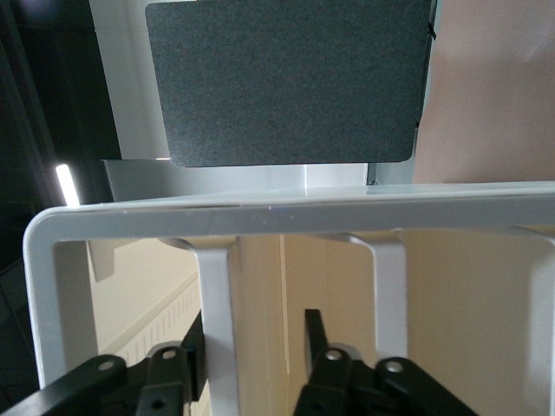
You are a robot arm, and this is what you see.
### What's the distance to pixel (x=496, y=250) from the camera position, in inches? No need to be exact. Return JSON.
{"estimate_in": 6}

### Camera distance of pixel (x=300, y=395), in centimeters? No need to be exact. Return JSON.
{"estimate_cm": 9}

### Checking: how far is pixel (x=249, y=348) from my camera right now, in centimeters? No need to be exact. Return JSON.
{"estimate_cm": 16}

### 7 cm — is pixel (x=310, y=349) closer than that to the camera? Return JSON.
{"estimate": false}

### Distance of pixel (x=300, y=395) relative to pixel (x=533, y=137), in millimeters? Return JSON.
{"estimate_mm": 297}

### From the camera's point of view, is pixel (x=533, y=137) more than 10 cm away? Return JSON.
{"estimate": true}

